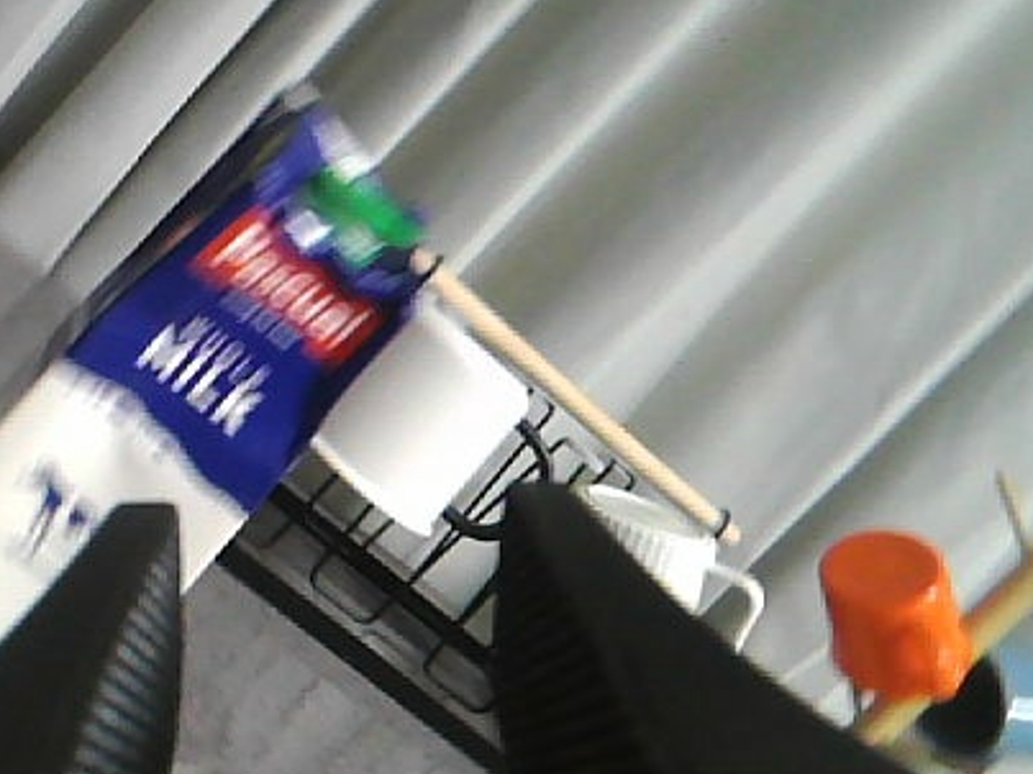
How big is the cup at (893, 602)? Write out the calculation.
True size ≈ 9.5 cm
Edges: (882, 531), (909, 697)
Size in the image = √((909 − 882)² + (697 − 531)²) = 168 px
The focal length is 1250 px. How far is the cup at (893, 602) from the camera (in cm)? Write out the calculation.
Depth = focal length × true size / size in the image = 1250 × 9.5 / 168 = 70.7 cm
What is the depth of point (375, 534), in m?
0.742
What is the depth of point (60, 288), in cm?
77.0
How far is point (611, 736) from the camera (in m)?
0.079
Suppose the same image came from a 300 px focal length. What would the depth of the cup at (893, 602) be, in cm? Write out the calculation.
Depth = focal length × true size / size in the image = 300 × 9.5 / 168 = 17.0 cm
